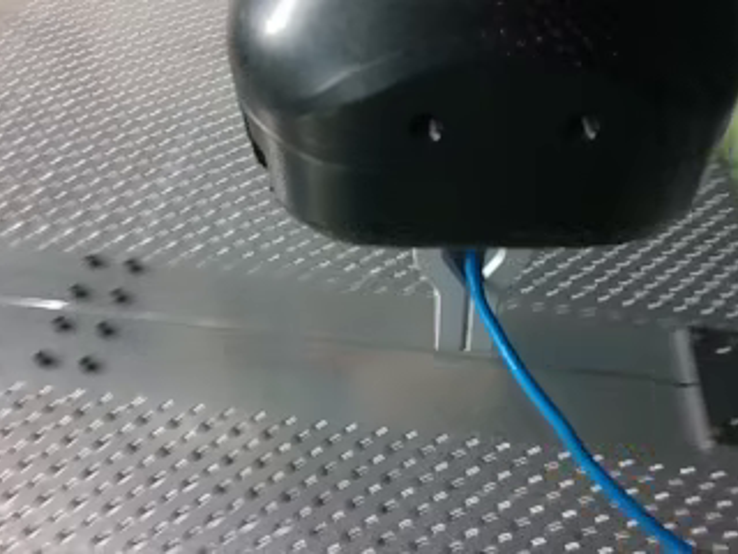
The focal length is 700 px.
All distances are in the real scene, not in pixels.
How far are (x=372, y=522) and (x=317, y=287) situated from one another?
0.619 ft

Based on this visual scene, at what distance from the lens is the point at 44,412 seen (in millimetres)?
462

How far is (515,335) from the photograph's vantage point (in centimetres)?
51.1

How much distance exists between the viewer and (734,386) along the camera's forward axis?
18.94 inches

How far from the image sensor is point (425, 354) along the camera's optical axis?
49.7cm

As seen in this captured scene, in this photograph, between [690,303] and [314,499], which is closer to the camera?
[314,499]

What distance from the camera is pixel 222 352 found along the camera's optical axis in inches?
19.42

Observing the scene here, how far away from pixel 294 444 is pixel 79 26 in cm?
54.1

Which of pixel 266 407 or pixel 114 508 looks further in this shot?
pixel 266 407

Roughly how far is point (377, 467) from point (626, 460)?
16.3cm

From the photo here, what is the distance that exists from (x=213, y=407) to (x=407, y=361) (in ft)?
0.440

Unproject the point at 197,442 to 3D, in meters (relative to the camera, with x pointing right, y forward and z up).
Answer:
(-0.108, 0.448, -0.104)

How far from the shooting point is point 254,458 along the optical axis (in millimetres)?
442

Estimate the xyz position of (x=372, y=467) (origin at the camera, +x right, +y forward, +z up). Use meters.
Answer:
(0.002, 0.439, -0.120)

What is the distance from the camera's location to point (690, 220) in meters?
0.599

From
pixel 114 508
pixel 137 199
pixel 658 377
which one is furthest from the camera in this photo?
pixel 137 199

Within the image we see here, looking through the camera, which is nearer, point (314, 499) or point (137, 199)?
point (314, 499)

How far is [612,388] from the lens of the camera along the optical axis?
1.582 ft

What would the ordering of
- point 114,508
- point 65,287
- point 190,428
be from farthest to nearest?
point 65,287 > point 190,428 > point 114,508

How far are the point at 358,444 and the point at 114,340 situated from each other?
187 mm

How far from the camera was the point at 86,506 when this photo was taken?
1.376 ft

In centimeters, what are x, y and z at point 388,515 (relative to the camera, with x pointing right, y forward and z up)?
(1.2, 41.8, -14.4)

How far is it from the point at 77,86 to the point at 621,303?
53.5 centimetres
